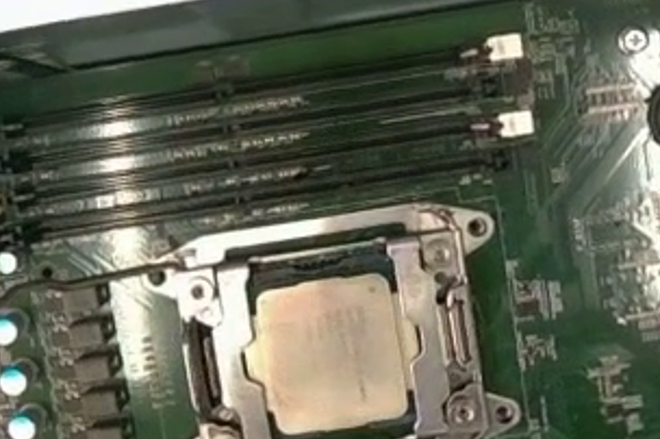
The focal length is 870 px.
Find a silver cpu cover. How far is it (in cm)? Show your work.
Pixel: (331, 344)
Endpoints: (187, 365), (475, 326)
Apparent span = sqrt((475 - 187)**2 + (365 - 326)**2) = 291 px
Real span ~ 8.4 cm
Depth = focal length * real span / apparent span = 870 * 8.4 / 291 = 25.1 cm
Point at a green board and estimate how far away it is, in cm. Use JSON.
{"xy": [635, 246], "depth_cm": 25.1}
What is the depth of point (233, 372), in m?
0.25
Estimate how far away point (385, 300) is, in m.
0.24
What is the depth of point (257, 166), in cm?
24.8
